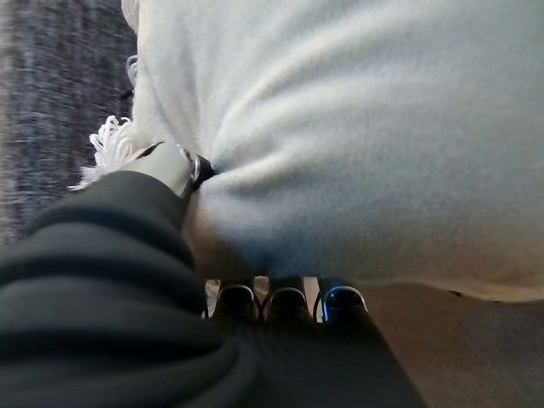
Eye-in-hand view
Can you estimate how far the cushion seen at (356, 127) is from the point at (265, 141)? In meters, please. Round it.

0.02 m.

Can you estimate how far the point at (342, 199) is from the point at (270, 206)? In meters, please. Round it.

0.02 m.

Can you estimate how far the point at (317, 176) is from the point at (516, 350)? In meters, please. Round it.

0.38 m.

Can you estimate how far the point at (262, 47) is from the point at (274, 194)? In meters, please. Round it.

0.04 m.

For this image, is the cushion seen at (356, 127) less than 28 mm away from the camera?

No.

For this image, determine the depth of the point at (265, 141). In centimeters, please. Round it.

7 cm.

